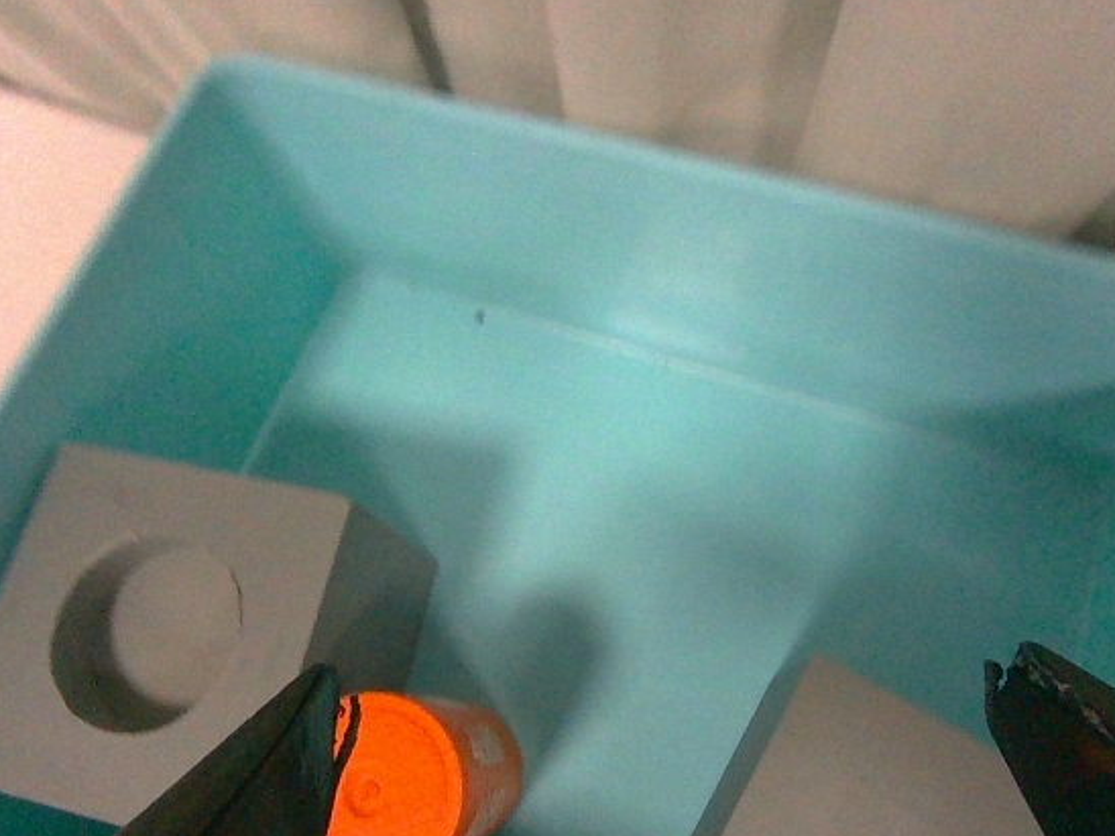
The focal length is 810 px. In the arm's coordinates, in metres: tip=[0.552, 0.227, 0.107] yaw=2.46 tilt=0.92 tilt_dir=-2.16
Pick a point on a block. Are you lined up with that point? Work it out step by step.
Block: at (169, 590)
Spot straight below the gripper: (649, 763)
Error right in the picture ≈ -0.131 m
Error up in the picture ≈ 0.039 m
Picture right, in the arm's axes = (cos(yaw), sin(yaw)) = (cos(2.46), sin(2.46)) = (-0.777, 0.630)
Picture up, in the arm's axes = (-sin(yaw), cos(yaw)) = (-0.630, -0.777)
Move = error right × picture right + error up × picture up = -0.131 × (-0.777, 0.630) + 0.039 × (-0.630, -0.777) = (0.077, -0.113) m
New position = tip + move = (0.552, 0.227) + (0.077, -0.113) = (0.629, 0.114) m
Length of the move = √(0.077² + (-0.113)²) = 0.137 m
Lined up (within 0.02 m)? 0.137 ≥ 0.02, so no
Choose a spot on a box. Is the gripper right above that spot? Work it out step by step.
Box: at (707, 424)
Spot straight below the gripper: (649, 763)
Error right in the picture ≈ 0.023 m
Error up in the picture ≈ 0.119 m
Picture right, in the arm's axes = (cos(yaw), sin(yaw)) = (cos(2.46), sin(2.46)) = (-0.777, 0.630)
Picture up, in the arm's axes = (-sin(yaw), cos(yaw)) = (-0.630, -0.777)
Move = error right × picture right + error up × picture up = 0.023 × (-0.777, 0.630) + 0.119 × (-0.630, -0.777) = (-0.093, -0.078) m
New position = tip + move = (0.552, 0.227) + (-0.093, -0.078) = (0.459, 0.149) m
Length of the move = √((-0.093)² + (-0.078)²) = 0.121 m
Lined up (within 0.02 m)? 0.121 ≥ 0.02, so no
